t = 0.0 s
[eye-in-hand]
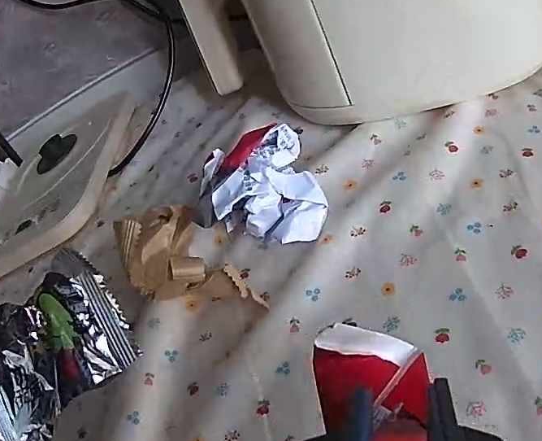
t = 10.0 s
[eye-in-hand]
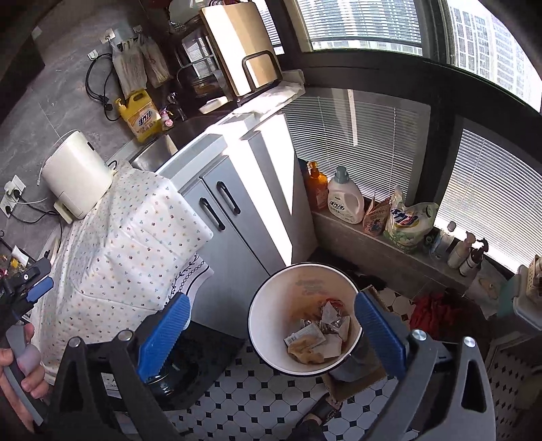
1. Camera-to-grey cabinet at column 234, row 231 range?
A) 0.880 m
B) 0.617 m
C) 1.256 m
B
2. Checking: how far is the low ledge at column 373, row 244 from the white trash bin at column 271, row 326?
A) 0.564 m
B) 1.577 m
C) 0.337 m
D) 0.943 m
A
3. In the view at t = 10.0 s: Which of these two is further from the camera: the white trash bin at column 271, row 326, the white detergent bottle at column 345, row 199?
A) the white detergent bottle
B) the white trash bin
A
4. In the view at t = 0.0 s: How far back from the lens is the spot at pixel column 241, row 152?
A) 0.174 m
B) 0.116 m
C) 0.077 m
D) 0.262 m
D
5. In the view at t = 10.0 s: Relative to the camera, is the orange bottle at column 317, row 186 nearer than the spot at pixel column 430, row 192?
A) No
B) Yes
A
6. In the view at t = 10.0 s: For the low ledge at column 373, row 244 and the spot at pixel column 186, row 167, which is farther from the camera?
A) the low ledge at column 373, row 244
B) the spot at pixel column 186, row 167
A
